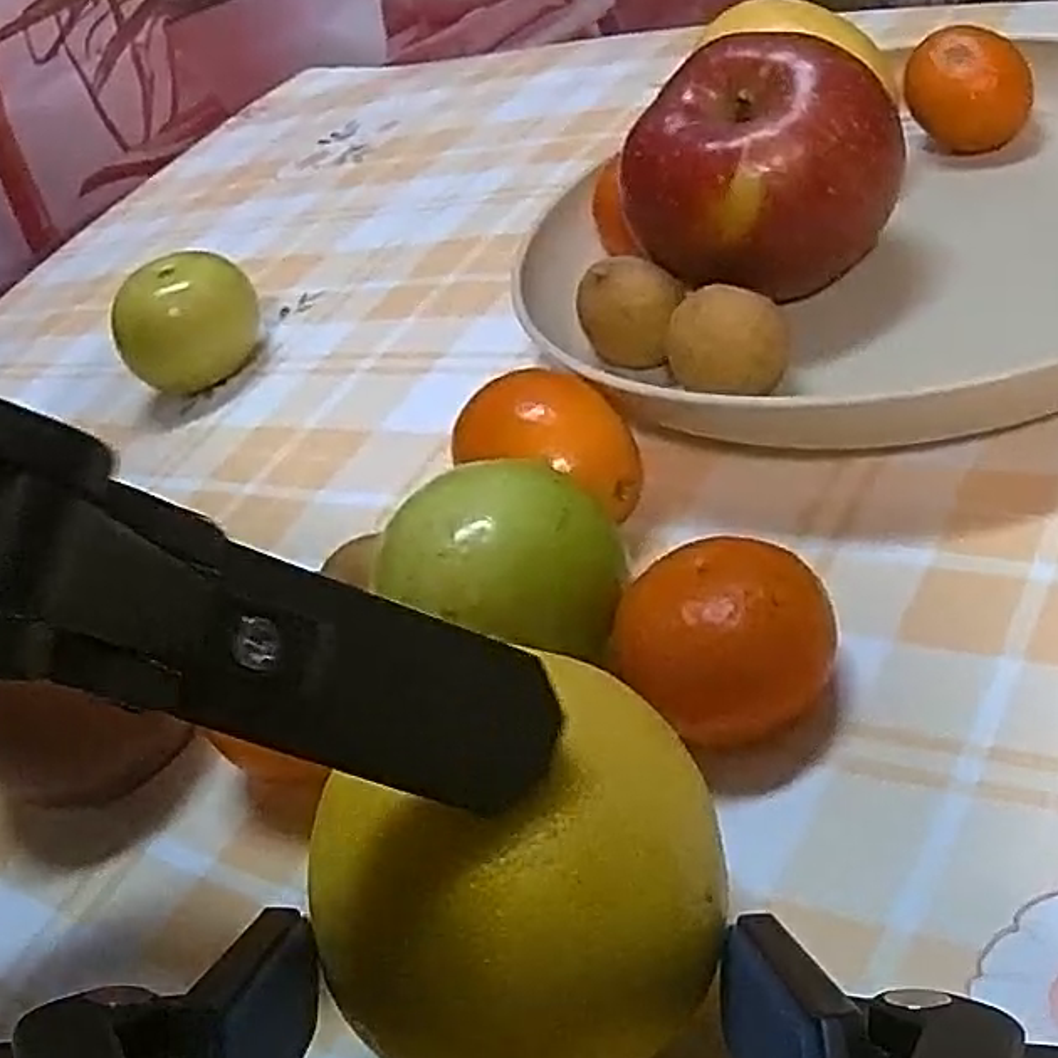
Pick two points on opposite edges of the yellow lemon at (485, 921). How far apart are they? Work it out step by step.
Real size ≈ 4.8 cm
Endpoints: (340, 1007), (708, 791)
Apparent size = √((708 − 340)² + (1007 − 791)²) = 427 px
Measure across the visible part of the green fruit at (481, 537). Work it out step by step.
Real size ≈ 4.1 cm
Endpoints: (399, 510), (622, 584)
Apparent size = √((622 − 399)² + (584 − 510)²) = 235 px
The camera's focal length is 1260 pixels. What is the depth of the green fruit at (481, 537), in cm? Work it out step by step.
Distance from the camera = focal length × real size ÷ apparent size = 1260 × 4.1 ÷ 235 = 22.0 cm
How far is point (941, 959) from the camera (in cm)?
16.7
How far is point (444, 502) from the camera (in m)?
0.215
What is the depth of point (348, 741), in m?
0.128
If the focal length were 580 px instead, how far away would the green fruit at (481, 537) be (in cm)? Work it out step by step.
Distance from the camera = focal length × real size ÷ apparent size = 580 × 4.1 ÷ 235 = 10.1 cm
